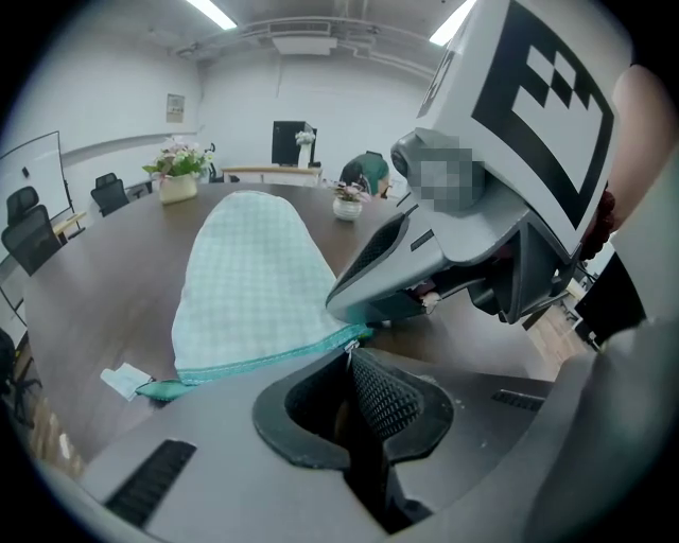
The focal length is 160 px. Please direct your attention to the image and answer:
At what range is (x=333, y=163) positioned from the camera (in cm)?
286.1

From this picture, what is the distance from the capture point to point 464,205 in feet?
0.310

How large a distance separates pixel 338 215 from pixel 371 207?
210 millimetres

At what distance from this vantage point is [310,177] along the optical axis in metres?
1.444

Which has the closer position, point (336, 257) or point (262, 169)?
point (336, 257)

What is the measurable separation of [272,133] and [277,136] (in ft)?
5.938

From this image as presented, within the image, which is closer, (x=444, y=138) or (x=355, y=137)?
(x=444, y=138)

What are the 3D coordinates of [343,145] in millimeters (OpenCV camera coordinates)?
(-38, -2418, 2650)

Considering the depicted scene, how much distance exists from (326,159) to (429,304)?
3530 mm

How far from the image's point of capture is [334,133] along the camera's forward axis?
8.210 ft

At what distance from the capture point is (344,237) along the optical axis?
0.290 m

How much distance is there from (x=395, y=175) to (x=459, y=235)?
357.6 centimetres

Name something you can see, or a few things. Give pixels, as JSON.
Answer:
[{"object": "zip", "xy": [255, 365]}]

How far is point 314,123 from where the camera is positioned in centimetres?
237.7

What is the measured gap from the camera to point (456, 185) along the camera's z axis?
9.4cm

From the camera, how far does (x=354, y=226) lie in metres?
0.342

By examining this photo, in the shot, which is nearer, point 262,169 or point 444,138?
point 444,138

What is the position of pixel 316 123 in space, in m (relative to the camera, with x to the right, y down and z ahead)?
(-0.536, -2.777, 2.377)
